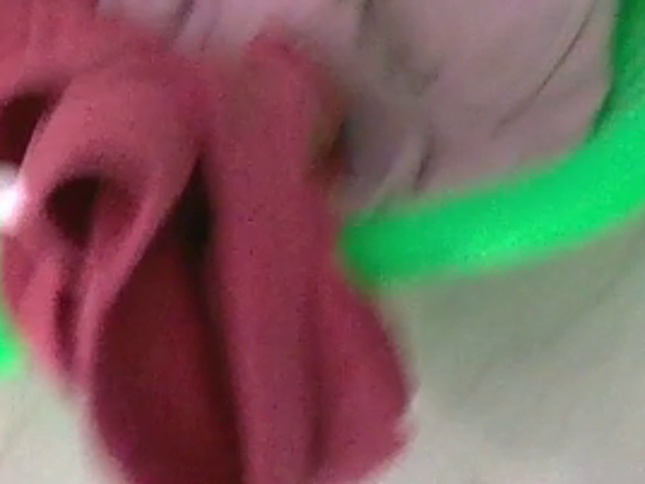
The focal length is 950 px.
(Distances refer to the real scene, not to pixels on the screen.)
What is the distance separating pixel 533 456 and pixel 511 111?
0.335ft

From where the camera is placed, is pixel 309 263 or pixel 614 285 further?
pixel 614 285

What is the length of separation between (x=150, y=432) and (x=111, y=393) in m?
0.011

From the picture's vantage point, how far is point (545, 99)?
284 millimetres

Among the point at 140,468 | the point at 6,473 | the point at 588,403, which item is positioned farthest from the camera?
the point at 6,473

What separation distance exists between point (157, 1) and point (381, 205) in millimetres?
119

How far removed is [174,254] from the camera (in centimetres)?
18.0

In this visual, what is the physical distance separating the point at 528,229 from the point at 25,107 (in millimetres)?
120

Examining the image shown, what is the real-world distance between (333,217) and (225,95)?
3.7cm

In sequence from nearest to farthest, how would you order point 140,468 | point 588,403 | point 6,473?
point 140,468 < point 588,403 < point 6,473

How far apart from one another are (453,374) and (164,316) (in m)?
0.143

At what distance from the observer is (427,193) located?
299mm

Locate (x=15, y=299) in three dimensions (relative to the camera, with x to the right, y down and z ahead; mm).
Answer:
(-84, 16, 254)

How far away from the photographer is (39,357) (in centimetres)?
24.5

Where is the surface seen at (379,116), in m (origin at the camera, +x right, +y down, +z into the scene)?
(0.017, -0.039, 0.296)

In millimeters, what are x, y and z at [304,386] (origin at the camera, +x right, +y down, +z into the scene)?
(-4, 29, 188)

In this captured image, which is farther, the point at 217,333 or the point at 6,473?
the point at 6,473

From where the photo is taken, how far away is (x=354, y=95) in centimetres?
29.3

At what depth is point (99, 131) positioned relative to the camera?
17.4cm

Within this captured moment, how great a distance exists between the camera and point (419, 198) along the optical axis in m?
0.300

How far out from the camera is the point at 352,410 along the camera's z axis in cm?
19.4

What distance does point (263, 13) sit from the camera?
0.295 meters

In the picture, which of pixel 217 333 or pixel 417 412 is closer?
pixel 217 333
